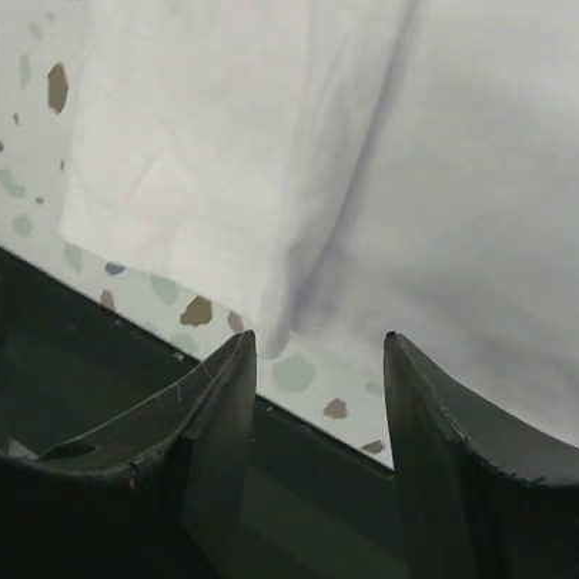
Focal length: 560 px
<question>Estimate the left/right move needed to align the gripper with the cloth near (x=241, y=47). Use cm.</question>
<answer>left: 2.8</answer>
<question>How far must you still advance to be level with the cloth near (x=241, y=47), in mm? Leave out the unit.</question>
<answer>107</answer>
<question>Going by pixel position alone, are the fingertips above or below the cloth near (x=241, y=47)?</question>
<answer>below</answer>
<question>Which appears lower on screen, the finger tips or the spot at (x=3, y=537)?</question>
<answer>the spot at (x=3, y=537)</answer>
